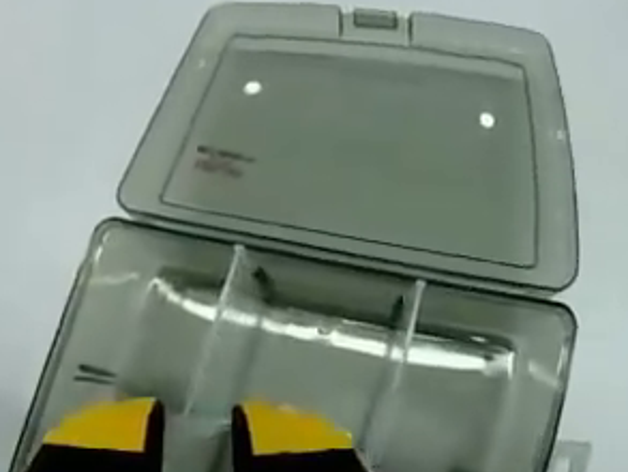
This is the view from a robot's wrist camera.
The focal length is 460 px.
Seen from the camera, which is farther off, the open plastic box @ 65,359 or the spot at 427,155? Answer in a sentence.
The spot at 427,155 is the more distant one.
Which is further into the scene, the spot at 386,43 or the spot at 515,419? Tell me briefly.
the spot at 386,43
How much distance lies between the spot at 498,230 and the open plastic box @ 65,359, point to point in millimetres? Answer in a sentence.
It comes to 155 mm.
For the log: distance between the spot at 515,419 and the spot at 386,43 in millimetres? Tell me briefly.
Estimated: 159 mm.
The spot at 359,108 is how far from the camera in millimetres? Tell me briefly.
Depth: 179 mm.
